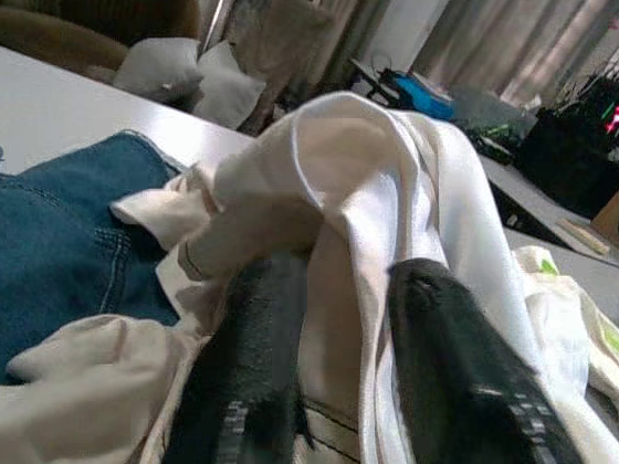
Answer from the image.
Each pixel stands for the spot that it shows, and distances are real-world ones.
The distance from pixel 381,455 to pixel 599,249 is 109 cm.
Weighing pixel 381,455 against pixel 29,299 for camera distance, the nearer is pixel 381,455.
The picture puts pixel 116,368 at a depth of 15 cm.
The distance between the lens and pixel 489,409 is 6 cm.
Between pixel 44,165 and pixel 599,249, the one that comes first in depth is pixel 44,165.
